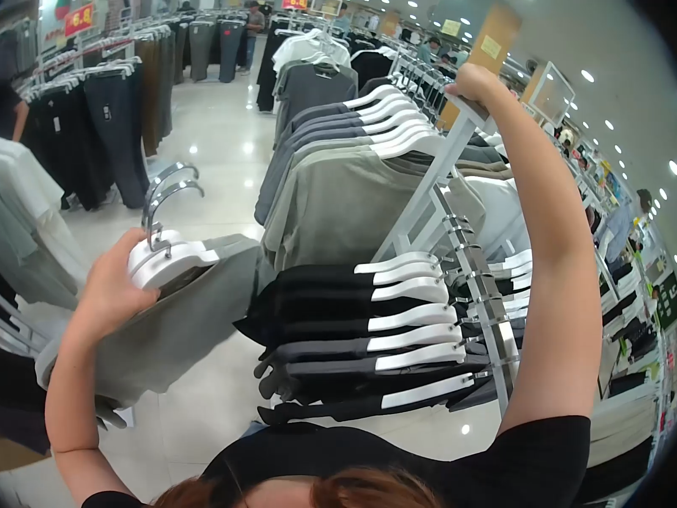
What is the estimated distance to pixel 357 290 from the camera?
17.21 inches

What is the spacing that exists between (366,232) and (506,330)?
386 mm

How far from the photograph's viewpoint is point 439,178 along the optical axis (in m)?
0.392

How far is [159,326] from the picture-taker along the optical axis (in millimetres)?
308

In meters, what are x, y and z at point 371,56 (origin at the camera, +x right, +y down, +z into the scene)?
(0.318, -1.648, 1.705)

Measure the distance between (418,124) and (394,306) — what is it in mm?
332

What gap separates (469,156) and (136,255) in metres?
0.785

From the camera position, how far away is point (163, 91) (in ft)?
4.542

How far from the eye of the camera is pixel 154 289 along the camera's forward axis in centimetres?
21.6

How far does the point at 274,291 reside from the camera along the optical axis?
1.549ft

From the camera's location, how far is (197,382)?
102.9cm

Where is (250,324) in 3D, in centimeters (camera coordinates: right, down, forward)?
(-19.0, 15.5, 53.1)

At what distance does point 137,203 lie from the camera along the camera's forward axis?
1630 mm

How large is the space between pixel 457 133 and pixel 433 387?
0.371 metres

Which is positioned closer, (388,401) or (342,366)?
(388,401)

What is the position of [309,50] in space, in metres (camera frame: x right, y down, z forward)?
(-0.162, -1.380, 1.362)

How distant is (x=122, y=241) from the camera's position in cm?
19.2

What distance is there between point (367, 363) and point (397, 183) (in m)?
0.318

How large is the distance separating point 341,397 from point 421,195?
0.529 m
